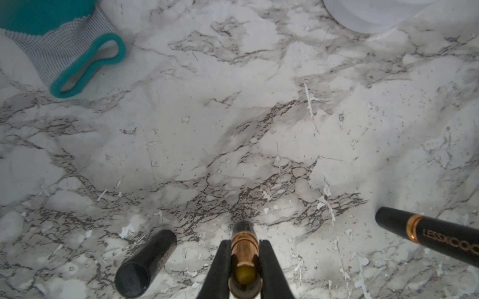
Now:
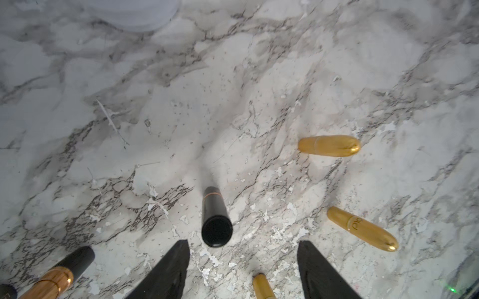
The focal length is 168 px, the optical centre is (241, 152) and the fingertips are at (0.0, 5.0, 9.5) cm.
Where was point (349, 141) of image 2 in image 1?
out of view
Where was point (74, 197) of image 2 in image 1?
[256, 167]
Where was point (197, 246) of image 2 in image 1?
[355, 272]
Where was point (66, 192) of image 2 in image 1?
[251, 160]
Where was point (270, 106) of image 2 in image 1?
[469, 139]
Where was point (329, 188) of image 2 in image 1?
out of view
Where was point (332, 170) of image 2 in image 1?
out of view
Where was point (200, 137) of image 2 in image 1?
[387, 149]
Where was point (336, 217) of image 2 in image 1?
out of view
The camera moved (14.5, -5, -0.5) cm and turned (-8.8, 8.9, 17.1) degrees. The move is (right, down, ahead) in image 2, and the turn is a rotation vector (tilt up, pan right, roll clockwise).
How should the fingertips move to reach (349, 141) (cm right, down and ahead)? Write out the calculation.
In image 1: out of view, so can't triangulate
Depth ≈ 13.7 cm
Right of the camera = (x - centre x) × depth / focal length = (349 - 241) × 13.7 / 168 = 8.8 cm
Down from the camera = (y - centre y) × depth / focal length = (141 - 152) × 13.7 / 168 = -0.9 cm
Offset = (right, down, depth) - fingertips = (8.8, -0.9, 13.7) - (0.0, 5.0, 9.5) = (8.8, -5.9, 4.2) cm
Between the fingers? no
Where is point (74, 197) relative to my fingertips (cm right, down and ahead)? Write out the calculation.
In image 1: (256, 167)
Lens distortion: small
Without the rotation = (256, 167) rotated by (8.8, -8.9, -17.1) degrees = (230, 140)
Shift in x = 230 - 74 = 156 px
Pixels from centre = 230 - 241 = -11 px
Depth = (focal length × move right - pixels from centre × move ahead) / shift = (168 × 14.5 - (-11) × (-0.5)) / 156 = (2436 - 5.5) / 156 = 2430.5 / 156 = 15.6 cm
Right of the camera ≈ -15.6 cm
Down from the camera ≈ 3.9 cm
Offset = (right, down, depth) - fingertips = (-15.6, 3.9, 15.6) - (0.0, 5.0, 9.5) = (-15.6, -1.1, 6.1) cm
Between the fingers? no
